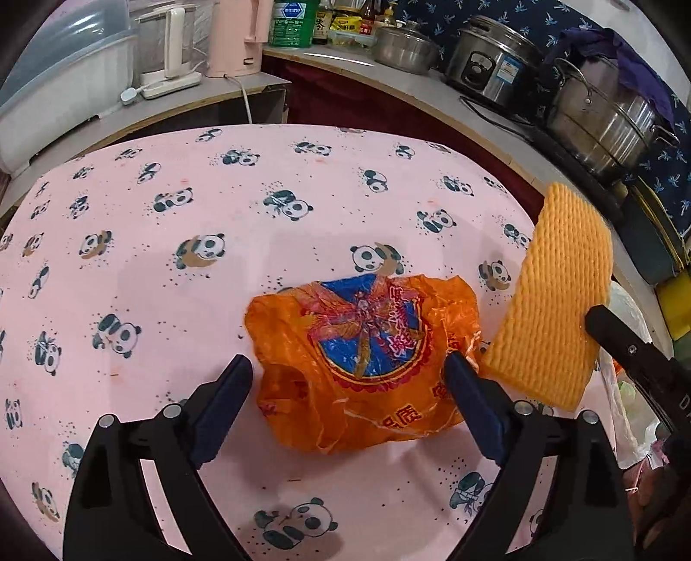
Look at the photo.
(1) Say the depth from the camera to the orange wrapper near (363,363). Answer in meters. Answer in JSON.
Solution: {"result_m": 0.101}
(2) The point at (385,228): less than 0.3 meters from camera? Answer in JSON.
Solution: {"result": true}
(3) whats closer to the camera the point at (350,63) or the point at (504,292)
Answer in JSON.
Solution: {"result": "point at (504,292)"}
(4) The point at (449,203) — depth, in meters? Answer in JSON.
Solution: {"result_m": 0.230}
